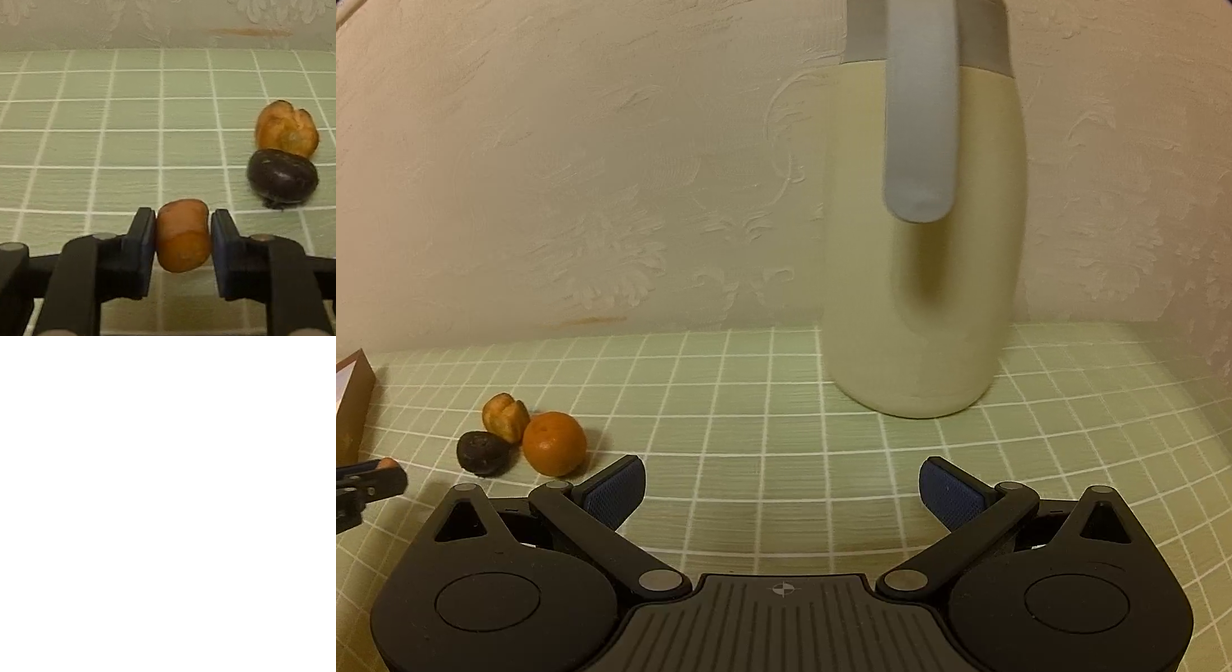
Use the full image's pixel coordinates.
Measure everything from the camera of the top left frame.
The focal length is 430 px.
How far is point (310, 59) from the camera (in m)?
0.354
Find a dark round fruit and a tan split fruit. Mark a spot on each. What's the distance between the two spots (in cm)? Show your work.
Dark round fruit: at (282, 177), depth ≈ 21.0 cm
Tan split fruit: at (288, 129), depth ≈ 23.5 cm
Offset in the image plane ≈ 2.6 cm
Depth offset = 23.5 - 21.0 = 2.5 cm
Distance = √(offset in the image plane² + depth offset²) = √(2.6² + 2.5²) = 3.6 cm
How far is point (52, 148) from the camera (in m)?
0.262
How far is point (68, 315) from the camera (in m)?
0.067
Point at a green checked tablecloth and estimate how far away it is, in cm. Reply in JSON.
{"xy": [81, 142], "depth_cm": 26.7}
